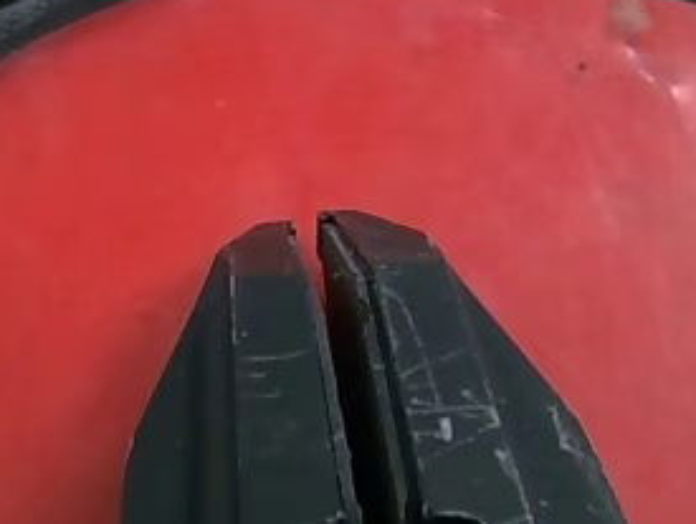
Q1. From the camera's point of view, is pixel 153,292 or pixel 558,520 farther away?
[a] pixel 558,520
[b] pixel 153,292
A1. b

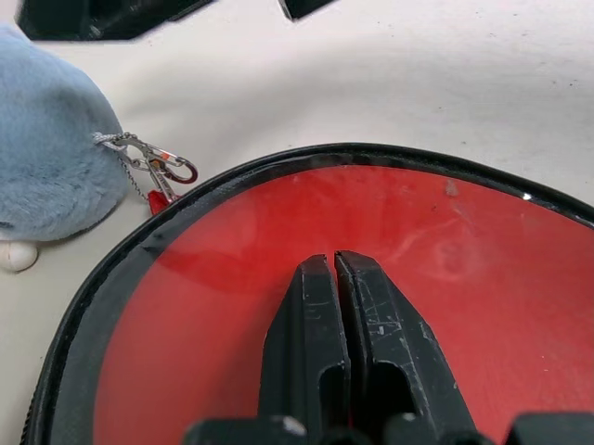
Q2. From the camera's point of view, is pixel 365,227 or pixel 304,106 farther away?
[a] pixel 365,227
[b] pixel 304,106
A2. b

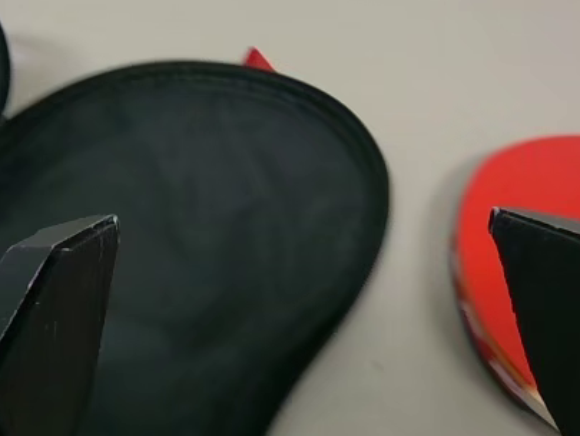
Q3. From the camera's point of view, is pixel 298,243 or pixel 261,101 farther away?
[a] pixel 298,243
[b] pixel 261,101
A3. b

